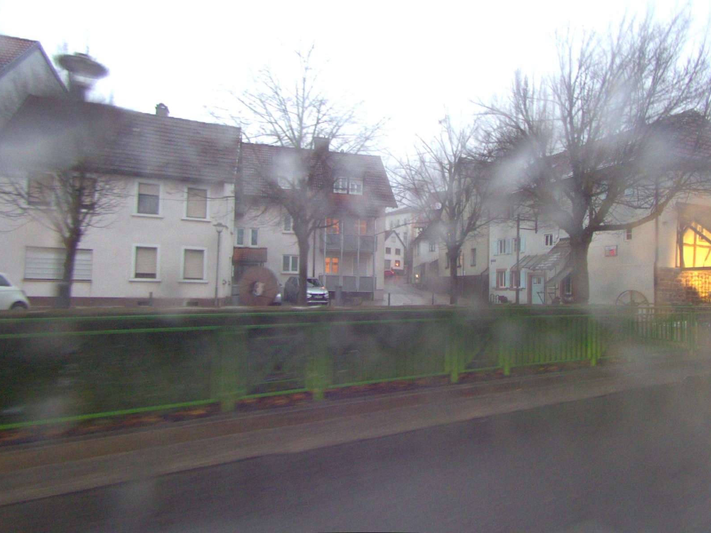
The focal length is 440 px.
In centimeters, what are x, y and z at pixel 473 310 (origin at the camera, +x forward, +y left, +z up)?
(625, -171, -61)

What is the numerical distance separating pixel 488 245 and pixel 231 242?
18061 mm

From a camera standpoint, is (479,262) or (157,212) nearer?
(157,212)

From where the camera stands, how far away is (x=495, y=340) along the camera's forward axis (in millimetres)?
6443

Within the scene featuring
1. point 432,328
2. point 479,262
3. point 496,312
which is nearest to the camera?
point 432,328

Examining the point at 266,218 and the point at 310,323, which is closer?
the point at 310,323

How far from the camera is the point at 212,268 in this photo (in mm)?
22110

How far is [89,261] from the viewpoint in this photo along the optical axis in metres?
20.2

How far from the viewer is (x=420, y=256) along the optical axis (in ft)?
187

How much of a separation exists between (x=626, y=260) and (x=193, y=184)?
21819mm

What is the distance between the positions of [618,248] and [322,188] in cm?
1594

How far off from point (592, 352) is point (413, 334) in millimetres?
3764

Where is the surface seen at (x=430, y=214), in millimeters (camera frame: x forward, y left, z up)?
(18671, -3216, 2146)

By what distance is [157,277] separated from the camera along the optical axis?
69.3 feet

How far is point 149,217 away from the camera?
21060mm

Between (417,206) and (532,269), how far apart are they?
14678 millimetres

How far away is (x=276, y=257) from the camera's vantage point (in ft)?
99.2

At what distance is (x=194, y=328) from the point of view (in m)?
4.39

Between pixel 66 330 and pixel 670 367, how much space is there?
28.6 feet

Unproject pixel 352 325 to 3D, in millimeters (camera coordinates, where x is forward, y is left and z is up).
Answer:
(5264, 41, -680)

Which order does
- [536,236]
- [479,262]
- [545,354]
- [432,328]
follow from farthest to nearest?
[479,262], [536,236], [545,354], [432,328]

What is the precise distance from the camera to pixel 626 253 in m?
21.4

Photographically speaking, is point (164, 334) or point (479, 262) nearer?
point (164, 334)
